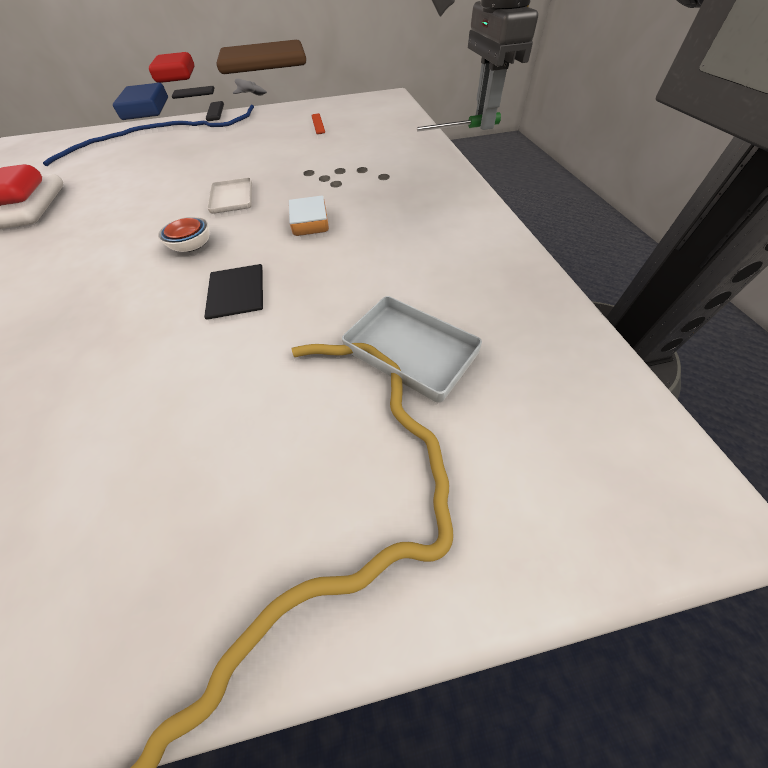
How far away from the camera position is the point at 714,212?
2.629ft

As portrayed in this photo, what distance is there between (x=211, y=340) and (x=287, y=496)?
12.10 inches

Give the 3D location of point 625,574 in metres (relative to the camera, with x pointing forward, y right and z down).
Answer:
(0.331, 0.245, 0.193)

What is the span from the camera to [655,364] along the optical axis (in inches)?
43.17

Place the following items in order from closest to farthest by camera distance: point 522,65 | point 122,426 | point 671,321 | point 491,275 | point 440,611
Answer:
point 440,611, point 122,426, point 491,275, point 671,321, point 522,65

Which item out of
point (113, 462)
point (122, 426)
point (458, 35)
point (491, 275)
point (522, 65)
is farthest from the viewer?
point (522, 65)

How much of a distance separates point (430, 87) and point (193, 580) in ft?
11.093

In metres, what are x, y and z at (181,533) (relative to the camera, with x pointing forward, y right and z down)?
(0.371, -0.230, 0.170)

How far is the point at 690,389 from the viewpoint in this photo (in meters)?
1.333

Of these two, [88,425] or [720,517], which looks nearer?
[720,517]

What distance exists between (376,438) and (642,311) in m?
1.085

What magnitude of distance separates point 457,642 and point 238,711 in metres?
0.202

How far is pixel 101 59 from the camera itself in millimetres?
2063

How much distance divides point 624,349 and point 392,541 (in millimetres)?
442

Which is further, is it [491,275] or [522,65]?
[522,65]

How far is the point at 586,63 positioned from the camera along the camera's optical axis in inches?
83.18

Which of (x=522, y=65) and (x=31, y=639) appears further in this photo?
(x=522, y=65)

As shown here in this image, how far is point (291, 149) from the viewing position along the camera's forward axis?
97.2 centimetres

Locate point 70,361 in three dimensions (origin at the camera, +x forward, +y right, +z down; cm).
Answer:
(52.7, -50.7, -3.6)

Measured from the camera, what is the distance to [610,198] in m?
2.141

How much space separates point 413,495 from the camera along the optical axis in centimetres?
38.4

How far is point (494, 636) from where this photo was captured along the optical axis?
307 mm

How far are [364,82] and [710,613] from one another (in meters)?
3.430
